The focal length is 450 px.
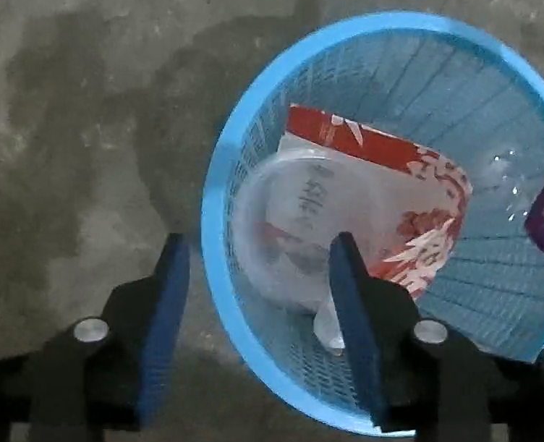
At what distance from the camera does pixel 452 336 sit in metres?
0.09

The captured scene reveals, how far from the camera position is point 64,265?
1.341 feet

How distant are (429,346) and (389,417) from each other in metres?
0.02

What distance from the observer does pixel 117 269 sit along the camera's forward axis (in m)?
0.41

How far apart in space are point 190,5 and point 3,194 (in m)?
0.29

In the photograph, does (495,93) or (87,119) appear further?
(87,119)

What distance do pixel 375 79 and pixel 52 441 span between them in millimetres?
281

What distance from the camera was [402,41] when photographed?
0.810 feet

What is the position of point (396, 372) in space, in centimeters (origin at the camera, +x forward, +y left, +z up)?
(8.3, -2.5, -3.1)

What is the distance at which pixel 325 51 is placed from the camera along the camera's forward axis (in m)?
0.23

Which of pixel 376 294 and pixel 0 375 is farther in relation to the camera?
pixel 376 294

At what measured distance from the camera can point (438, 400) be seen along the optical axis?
2.80 inches

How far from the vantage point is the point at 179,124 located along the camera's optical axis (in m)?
0.42

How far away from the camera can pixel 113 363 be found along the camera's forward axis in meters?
0.08

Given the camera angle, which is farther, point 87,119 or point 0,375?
point 87,119

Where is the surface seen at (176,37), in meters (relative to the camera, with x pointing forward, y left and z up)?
(0.428, 0.100, 0.190)

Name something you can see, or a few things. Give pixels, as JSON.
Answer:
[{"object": "red-and-white packet", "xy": [398, 176]}, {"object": "blue mesh basket", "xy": [398, 25]}, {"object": "clear plastic container", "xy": [290, 225]}]

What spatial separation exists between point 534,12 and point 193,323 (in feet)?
1.80
